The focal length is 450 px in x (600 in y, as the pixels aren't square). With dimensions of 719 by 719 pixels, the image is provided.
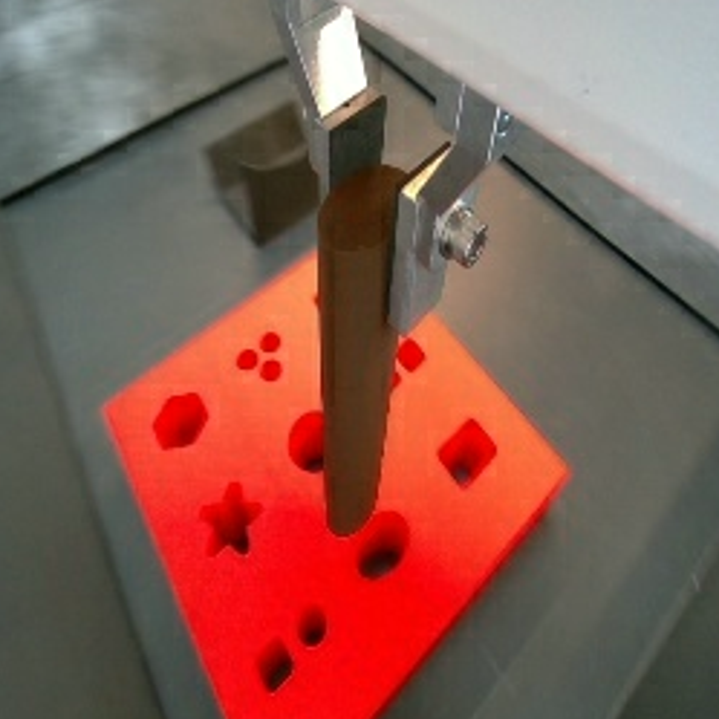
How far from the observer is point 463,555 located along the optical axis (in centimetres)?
26.7

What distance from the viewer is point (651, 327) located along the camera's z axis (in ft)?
1.356

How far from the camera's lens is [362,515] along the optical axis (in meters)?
0.226

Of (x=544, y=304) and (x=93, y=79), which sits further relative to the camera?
(x=93, y=79)

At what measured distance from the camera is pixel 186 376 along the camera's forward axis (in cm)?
32.5

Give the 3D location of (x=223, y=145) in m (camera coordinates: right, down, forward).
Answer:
(-0.148, -0.175, 0.489)

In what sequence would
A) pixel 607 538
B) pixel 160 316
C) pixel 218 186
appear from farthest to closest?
1. pixel 218 186
2. pixel 160 316
3. pixel 607 538

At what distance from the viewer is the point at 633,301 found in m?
0.427

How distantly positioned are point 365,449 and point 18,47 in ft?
1.858

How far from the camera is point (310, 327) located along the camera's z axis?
1.139ft

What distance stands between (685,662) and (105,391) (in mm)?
438

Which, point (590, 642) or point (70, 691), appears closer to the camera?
point (70, 691)

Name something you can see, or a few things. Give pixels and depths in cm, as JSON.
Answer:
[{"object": "board", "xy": [192, 489], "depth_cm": 28.5}]

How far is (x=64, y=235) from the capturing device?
471mm

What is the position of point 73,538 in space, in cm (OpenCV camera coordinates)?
(-19.5, 9.2, 30.1)

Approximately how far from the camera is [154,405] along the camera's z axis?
1.028 ft

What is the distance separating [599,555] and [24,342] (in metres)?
0.479

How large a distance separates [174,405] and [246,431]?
0.059 m
